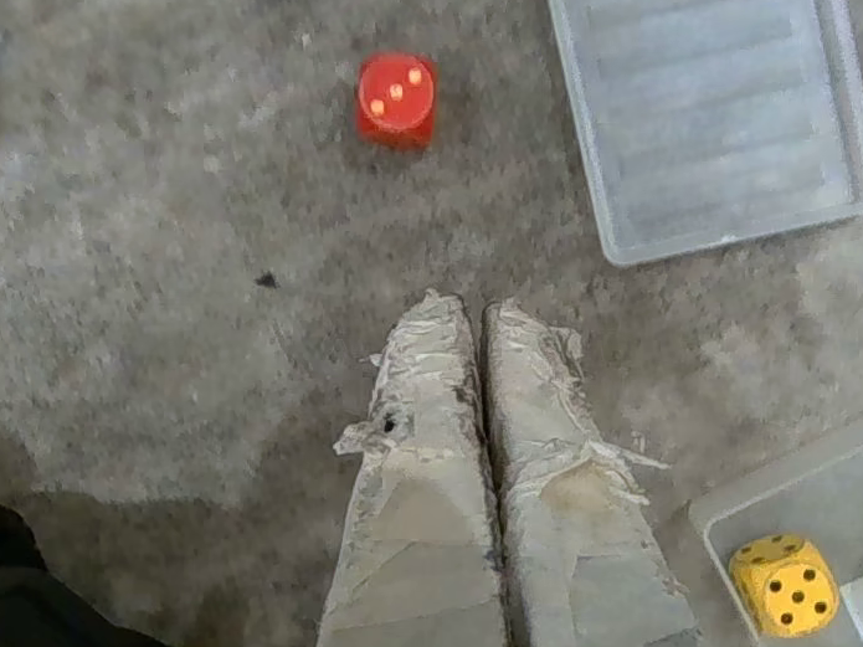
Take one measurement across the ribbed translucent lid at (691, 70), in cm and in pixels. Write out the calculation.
True size ≈ 18.2 cm
Edge pixels: (569, 97), (852, 37)
Size in the image = √((852 - 569)² + (97 - 37)²) = 289 px
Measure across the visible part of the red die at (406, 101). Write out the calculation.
True size ≈ 4.8 cm
Edge pixels: (356, 101), (435, 101)
Size in the image = 435 - 356 = 79 px
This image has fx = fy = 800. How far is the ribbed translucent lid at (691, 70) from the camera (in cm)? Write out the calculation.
Depth = focal length × true size / size in the image = 800 × 18.2 / 289 = 50.4 cm
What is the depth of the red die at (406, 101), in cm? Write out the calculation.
Depth = focal length × true size / size in the image = 800 × 4.8 / 79 = 48.6 cm
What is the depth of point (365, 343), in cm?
54.9
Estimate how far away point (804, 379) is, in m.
0.530
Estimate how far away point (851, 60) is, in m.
0.504
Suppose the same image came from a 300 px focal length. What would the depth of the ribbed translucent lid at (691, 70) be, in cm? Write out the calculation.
Depth = focal length × true size / size in the image = 300 × 18.2 / 289 = 18.9 cm
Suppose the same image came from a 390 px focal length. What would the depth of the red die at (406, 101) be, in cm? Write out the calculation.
Depth = focal length × true size / size in the image = 390 × 4.8 / 79 = 23.7 cm
